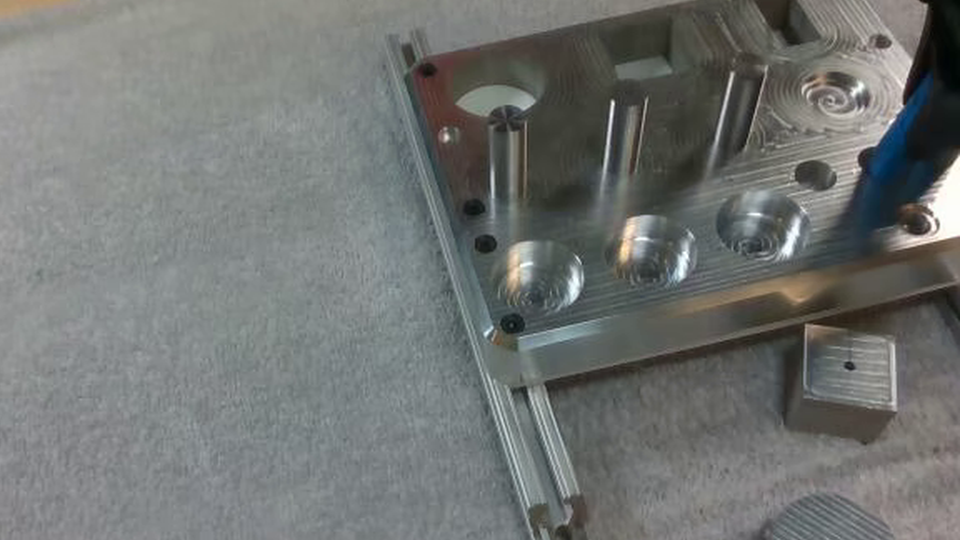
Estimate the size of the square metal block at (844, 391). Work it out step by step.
Actual size ≈ 4.6 cm
Edges: (837, 435), (855, 332)
Apparent size = √((855 - 837)² + (435 - 332)²) = 105 px
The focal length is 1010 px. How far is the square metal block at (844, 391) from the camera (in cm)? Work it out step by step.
Distance = focal length × actual size / apparent size = 1010 × 4.6 / 105 = 44.2 cm
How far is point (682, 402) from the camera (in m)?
0.472
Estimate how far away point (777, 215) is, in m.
0.457
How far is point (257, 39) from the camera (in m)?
0.623
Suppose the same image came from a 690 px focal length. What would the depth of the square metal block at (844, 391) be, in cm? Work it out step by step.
Distance = focal length × actual size / apparent size = 690 × 4.6 / 105 = 30.2 cm
